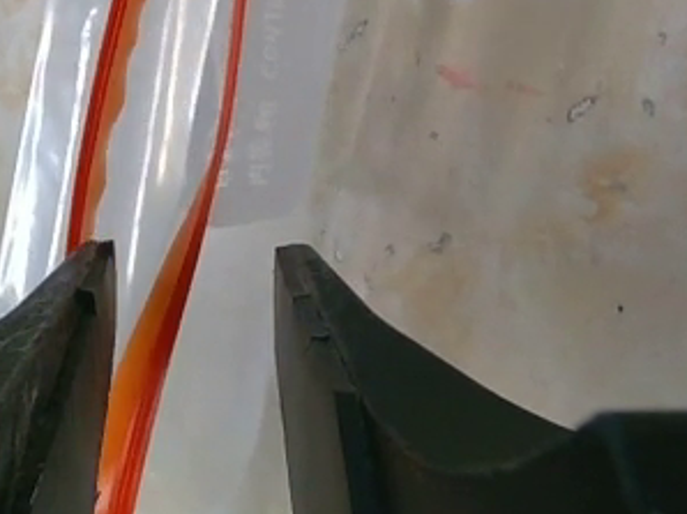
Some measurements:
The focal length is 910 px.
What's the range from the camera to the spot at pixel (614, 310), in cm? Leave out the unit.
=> 17.1
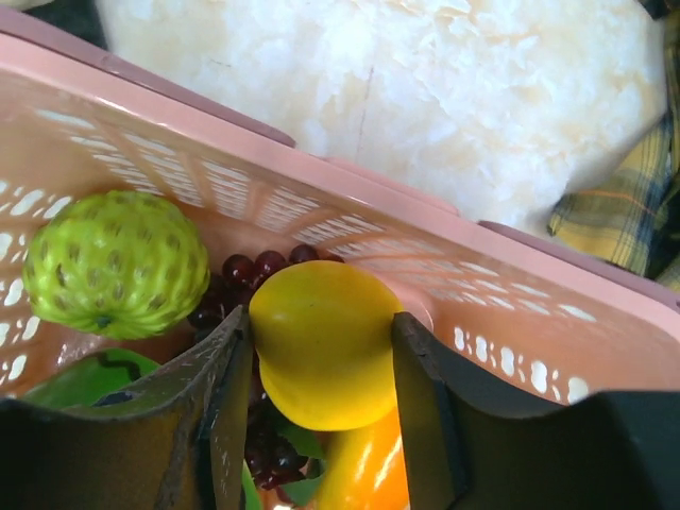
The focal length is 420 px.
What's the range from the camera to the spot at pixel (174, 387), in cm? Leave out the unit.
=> 7.7
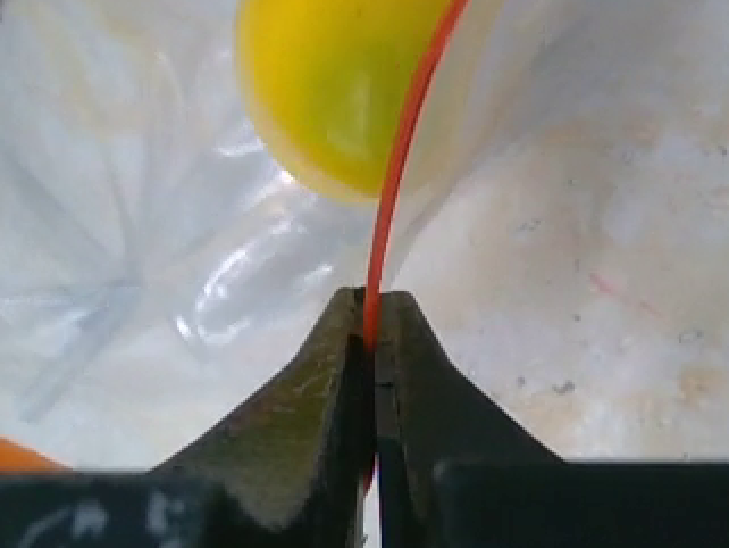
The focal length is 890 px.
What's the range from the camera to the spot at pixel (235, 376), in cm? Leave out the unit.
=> 34.4
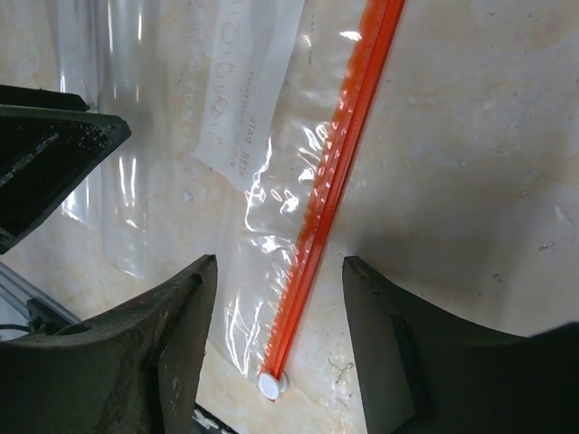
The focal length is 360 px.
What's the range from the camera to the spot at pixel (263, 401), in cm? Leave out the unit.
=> 21.6
